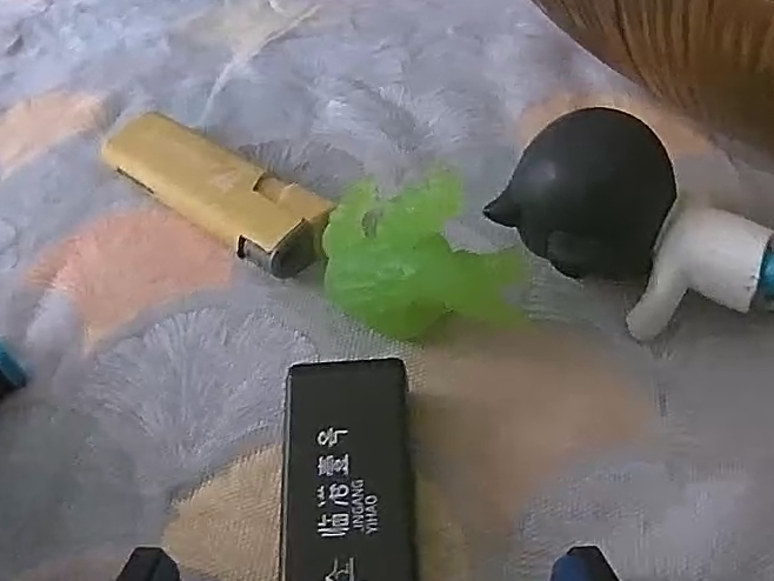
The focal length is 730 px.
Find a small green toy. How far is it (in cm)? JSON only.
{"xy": [398, 276], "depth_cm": 14.2}
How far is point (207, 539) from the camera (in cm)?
13.4
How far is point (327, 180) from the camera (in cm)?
19.4
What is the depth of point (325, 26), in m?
0.247
